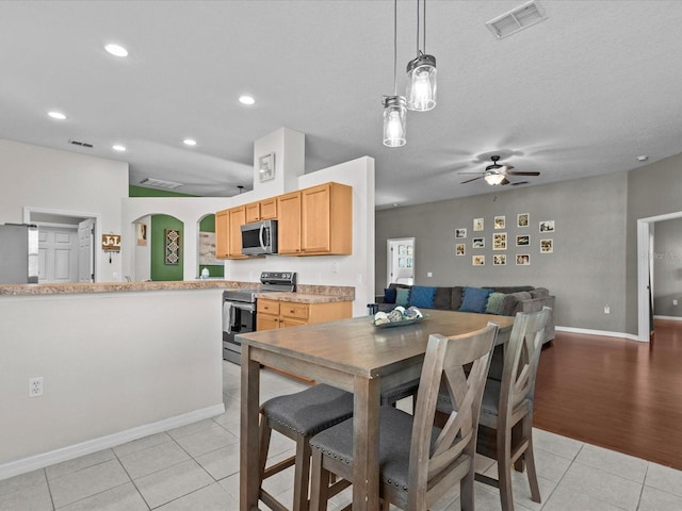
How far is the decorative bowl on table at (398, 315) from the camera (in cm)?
191.4
